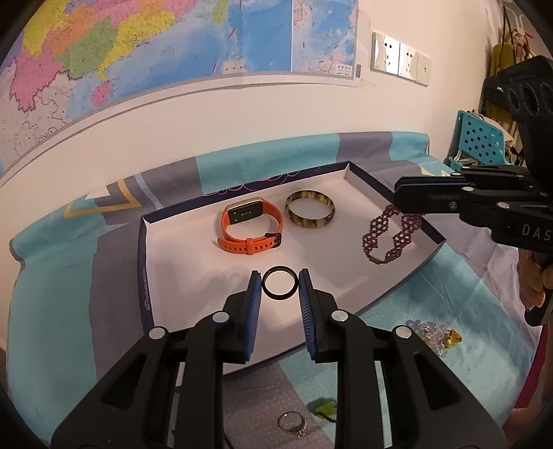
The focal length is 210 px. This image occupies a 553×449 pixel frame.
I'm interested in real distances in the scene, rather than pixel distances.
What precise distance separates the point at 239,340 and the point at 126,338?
0.489 feet

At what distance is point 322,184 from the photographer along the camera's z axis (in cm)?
30.0

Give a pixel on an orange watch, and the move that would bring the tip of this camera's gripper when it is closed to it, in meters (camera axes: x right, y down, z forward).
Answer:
(251, 225), offset (-0.030, -0.032, 0.109)

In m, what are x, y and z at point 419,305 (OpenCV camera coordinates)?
(0.138, 0.082, 0.164)

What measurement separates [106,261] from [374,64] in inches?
21.53

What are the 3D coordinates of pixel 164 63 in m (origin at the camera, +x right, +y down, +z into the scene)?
(-0.146, -0.204, 0.186)

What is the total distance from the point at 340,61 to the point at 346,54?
0.021m

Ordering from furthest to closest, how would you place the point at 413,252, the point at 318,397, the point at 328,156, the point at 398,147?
1. the point at 398,147
2. the point at 328,156
3. the point at 413,252
4. the point at 318,397

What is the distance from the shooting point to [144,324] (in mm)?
121

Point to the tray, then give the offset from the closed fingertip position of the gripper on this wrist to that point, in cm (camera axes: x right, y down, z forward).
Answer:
(166, 276), offset (-11.0, 1.9, 5.4)

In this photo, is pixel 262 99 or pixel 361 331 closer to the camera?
pixel 361 331

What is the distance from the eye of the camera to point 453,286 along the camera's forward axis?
17.3 cm

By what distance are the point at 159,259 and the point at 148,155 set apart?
15.7 cm

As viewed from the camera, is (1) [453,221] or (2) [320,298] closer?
(2) [320,298]

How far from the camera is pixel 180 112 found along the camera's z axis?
241 mm

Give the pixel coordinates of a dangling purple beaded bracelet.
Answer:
[392, 235]

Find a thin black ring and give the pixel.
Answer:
[279, 284]

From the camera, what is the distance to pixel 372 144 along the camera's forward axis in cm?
40.4

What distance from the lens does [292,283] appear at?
0.416 feet

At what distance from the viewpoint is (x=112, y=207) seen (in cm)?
24.3

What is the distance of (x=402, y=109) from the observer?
404 millimetres
